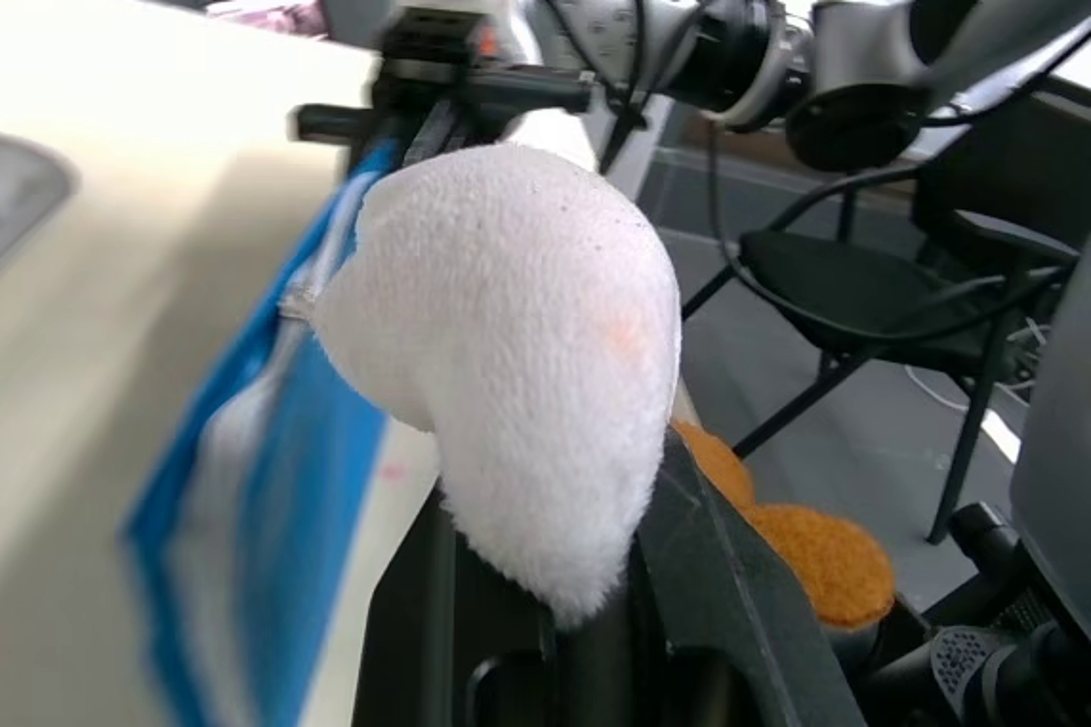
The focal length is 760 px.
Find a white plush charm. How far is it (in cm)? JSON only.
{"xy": [500, 310], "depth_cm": 6.4}
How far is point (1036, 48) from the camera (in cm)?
29.6
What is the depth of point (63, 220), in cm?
31.8
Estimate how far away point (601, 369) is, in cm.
6.1
